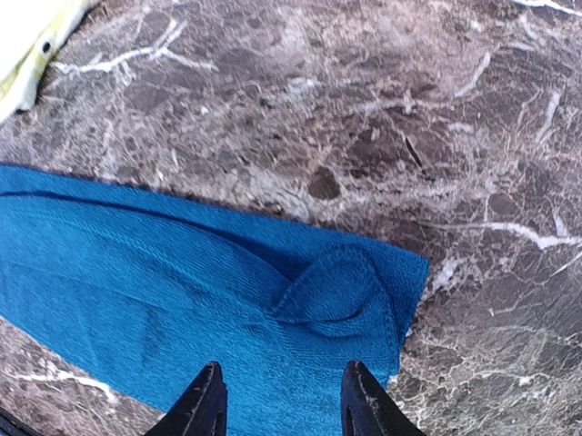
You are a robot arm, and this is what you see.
Less than 6 cm from the camera: is that where the surface at <415, 163> is? Yes or no?
No.
If I'm looking through this camera, how far away is the surface at <207, 282>? (Unit: cm)
About 14.4 cm.
How far back from the lens is the surface at <276, 173>? (Unit: cm)
About 15.8 cm.
camera to the surface at <338, 238> distance pls
(Unit: cm)
About 14.6 cm.
Give me the range from the camera to the surface at <520, 58>. (Unit: cm)
About 13.4 cm.
